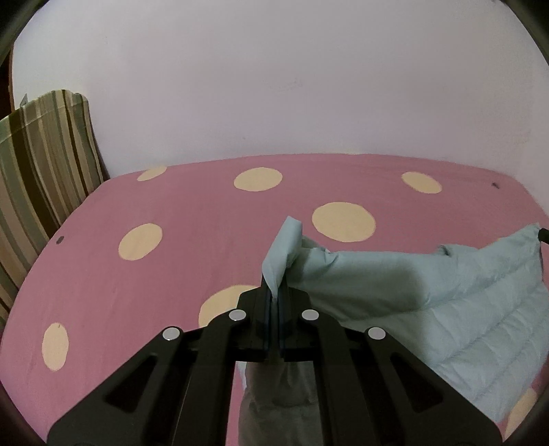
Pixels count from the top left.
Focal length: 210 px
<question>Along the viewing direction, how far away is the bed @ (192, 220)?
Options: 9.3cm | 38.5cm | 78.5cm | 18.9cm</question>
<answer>38.5cm</answer>
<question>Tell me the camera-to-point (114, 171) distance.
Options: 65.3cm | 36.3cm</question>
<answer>65.3cm</answer>
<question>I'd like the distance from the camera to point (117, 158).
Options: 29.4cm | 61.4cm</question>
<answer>61.4cm</answer>
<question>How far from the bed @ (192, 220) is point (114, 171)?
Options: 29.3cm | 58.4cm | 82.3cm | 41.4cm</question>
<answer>58.4cm</answer>
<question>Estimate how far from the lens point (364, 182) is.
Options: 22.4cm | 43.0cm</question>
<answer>43.0cm</answer>
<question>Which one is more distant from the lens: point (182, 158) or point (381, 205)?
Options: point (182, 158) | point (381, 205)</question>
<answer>point (182, 158)</answer>
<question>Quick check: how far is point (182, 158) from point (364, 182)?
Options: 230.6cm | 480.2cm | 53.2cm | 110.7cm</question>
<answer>53.2cm</answer>
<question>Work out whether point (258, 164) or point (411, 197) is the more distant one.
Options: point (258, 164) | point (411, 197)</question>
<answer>point (258, 164)</answer>
